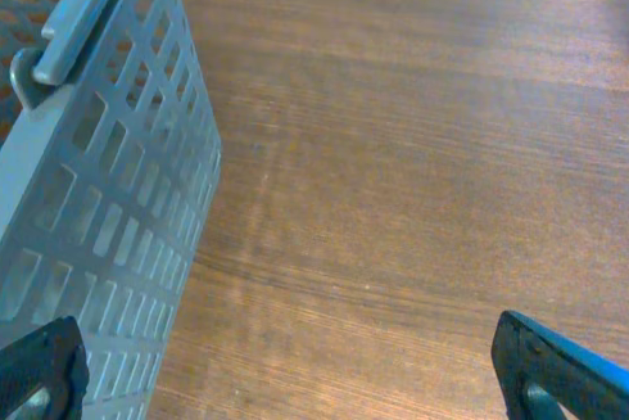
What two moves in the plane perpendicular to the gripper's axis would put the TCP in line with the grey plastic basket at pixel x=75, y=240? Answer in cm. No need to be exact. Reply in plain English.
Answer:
To center the grey plastic basket at pixel x=75, y=240 on the tool axis, the gripper moves 10 centimetres left and 3 centimetres down.
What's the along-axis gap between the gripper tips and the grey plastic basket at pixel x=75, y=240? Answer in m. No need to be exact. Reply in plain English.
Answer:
The approach-axis offset between the TCP and the grey plastic basket at pixel x=75, y=240 is 0.09 metres.
